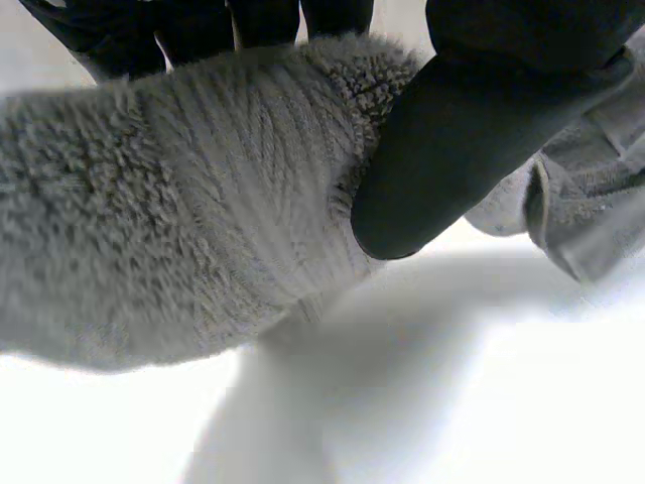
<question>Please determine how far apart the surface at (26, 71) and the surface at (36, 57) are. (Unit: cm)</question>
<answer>2.1cm.</answer>
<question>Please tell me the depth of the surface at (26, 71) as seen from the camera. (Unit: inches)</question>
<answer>19.9in.</answer>
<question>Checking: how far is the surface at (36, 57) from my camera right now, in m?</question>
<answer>0.507m.</answer>
